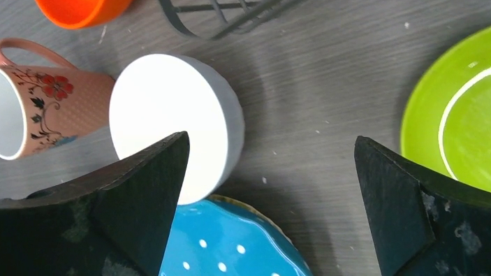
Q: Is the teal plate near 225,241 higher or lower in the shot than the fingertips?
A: The teal plate near 225,241 is lower in the shot.
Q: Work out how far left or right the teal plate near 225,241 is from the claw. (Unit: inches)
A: My estimate is 1.6 inches left.
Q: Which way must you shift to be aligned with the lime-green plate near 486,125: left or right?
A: Looks like right.
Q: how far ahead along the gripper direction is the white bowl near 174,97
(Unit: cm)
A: 6.9 centimeters forward.
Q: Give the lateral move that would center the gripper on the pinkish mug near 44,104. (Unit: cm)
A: 19.0 centimeters left or so.
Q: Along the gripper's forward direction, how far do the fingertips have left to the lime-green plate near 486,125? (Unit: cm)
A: 3.5 centimeters along the approach axis.
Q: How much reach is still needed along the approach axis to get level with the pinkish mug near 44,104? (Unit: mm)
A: Around 79 millimeters forward.
